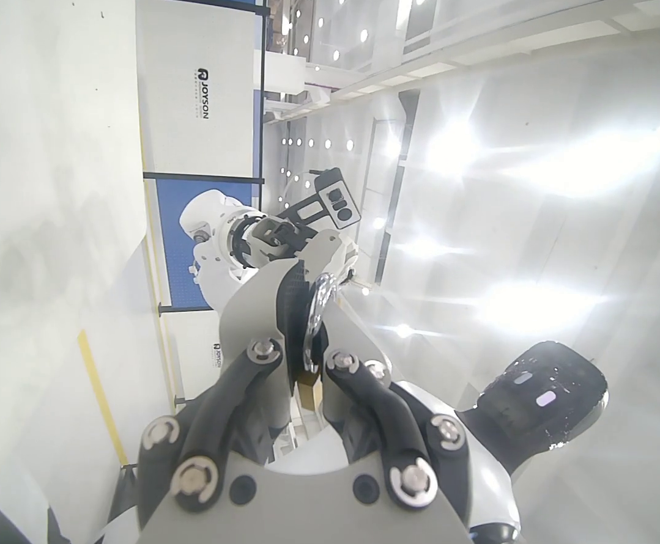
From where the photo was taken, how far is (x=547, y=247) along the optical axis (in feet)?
13.439

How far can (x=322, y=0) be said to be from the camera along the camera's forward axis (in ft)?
25.141

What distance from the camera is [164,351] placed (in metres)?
3.555

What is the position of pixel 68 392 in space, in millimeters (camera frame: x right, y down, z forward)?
(-1363, 622, 1353)

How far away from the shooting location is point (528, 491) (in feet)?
11.685

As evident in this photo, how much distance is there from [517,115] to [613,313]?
3008mm

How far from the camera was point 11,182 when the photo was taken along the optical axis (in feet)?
0.655

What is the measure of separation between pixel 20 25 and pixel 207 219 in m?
0.237

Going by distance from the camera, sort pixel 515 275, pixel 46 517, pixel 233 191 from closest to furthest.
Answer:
pixel 46 517 → pixel 233 191 → pixel 515 275

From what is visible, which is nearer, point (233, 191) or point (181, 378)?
point (233, 191)

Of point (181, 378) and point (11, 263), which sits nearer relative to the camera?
point (11, 263)

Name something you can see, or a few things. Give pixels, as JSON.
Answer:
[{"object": "steel shackle", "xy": [320, 294]}]

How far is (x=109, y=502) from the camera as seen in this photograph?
5.534 feet

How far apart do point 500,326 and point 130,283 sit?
4996mm

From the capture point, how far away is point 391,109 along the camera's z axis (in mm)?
6688

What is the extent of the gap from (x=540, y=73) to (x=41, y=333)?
5.751m

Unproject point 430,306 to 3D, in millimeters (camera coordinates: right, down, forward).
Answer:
(1950, 675, 5769)

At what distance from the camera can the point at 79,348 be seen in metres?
1.506
